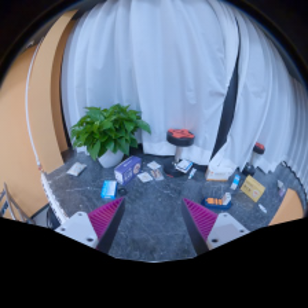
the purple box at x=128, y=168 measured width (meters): 0.10
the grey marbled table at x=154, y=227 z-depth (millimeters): 447
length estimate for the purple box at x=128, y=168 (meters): 0.20
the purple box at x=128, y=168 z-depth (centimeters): 65
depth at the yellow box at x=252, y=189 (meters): 0.54
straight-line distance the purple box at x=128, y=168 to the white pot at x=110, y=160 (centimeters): 16
